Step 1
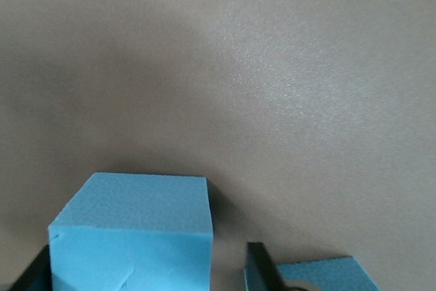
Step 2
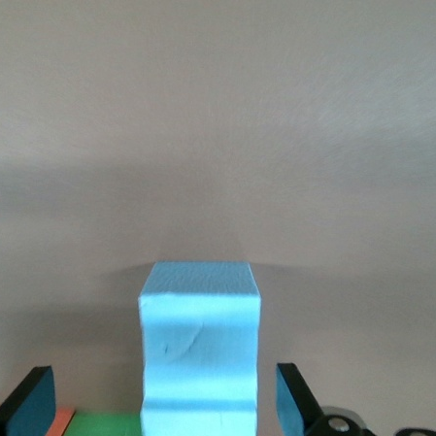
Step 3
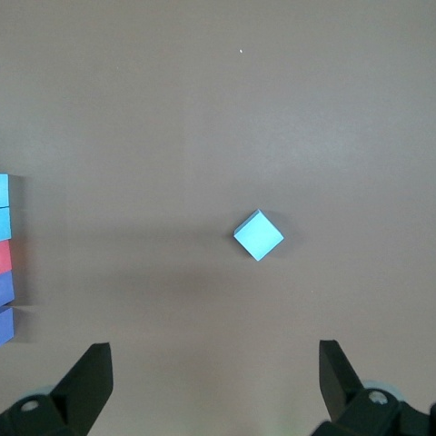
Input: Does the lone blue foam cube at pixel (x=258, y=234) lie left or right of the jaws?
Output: right
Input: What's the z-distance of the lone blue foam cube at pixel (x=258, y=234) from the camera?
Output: roughly 0.591 meters
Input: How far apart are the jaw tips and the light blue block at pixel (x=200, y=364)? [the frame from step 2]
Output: roughly 0.031 meters
